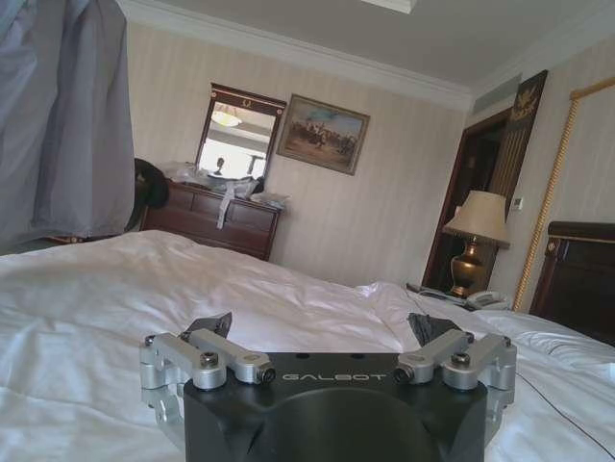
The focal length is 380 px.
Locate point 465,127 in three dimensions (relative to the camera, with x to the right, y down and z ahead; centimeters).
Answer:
(164.7, -107.5, 378.9)

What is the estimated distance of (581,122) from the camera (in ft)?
7.07

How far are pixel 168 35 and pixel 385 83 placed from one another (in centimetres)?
221.8

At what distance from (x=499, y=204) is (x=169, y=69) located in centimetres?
324.1

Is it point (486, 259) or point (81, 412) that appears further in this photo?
point (486, 259)

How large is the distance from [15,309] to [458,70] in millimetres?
3811

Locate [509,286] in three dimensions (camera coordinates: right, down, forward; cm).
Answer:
(134.4, 34.4, 242.6)

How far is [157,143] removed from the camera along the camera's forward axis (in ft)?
12.29

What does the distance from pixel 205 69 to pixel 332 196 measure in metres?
1.79

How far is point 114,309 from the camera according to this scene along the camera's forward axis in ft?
2.45

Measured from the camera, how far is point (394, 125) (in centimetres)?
381.8

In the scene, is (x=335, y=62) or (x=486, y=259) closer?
(x=486, y=259)

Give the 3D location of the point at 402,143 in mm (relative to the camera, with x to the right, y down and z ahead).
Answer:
(1011, -916, 3832)

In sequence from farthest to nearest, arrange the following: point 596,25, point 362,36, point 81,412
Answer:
1. point 362,36
2. point 596,25
3. point 81,412

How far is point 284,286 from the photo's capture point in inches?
54.59

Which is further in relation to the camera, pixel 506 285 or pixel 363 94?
pixel 363 94

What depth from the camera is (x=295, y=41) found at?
3709 mm

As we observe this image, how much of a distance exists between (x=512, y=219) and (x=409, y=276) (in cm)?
147.1

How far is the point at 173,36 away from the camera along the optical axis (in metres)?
3.69

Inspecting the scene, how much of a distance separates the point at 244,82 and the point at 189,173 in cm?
113.4

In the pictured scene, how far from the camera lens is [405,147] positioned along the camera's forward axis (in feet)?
12.58

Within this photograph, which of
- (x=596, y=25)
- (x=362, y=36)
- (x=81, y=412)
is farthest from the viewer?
(x=362, y=36)

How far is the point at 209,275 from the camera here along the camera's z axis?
49.57 inches
